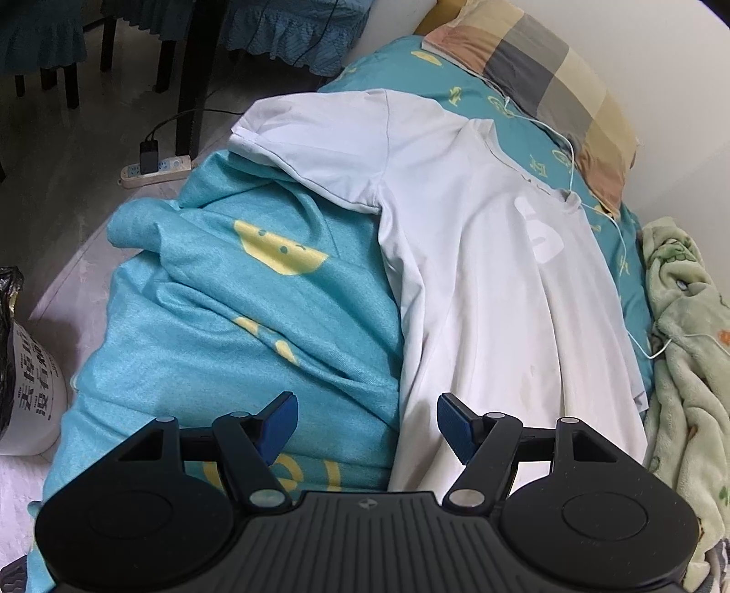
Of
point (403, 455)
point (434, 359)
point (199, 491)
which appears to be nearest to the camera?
point (199, 491)

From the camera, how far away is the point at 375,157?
25.9 centimetres

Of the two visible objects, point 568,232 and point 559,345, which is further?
point 568,232

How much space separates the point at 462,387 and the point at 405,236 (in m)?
0.113

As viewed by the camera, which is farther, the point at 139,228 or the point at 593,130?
the point at 593,130

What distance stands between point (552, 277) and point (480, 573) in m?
0.357

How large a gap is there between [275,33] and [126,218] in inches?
29.33

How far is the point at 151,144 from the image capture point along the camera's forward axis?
543 millimetres

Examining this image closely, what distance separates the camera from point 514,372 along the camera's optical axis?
26.6 cm

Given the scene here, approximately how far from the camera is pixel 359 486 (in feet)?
0.617

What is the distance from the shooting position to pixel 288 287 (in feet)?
0.663

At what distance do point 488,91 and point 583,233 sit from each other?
42.0cm

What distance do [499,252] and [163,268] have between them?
0.278 metres

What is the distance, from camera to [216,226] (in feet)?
0.662

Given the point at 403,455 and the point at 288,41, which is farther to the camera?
the point at 288,41

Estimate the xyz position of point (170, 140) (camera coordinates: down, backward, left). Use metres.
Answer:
(-0.452, -0.666, 0.505)

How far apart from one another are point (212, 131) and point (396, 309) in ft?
2.739

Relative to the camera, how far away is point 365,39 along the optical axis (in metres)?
0.903

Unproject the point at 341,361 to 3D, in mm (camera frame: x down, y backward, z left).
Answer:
(25, -201, 16)

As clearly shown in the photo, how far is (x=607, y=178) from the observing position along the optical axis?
2.382ft

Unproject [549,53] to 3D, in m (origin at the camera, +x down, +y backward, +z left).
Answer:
(-0.721, -0.613, -0.488)

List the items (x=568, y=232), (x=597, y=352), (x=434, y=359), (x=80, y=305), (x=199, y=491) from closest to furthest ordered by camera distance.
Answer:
1. (x=199, y=491)
2. (x=434, y=359)
3. (x=597, y=352)
4. (x=568, y=232)
5. (x=80, y=305)

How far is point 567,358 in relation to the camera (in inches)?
11.30
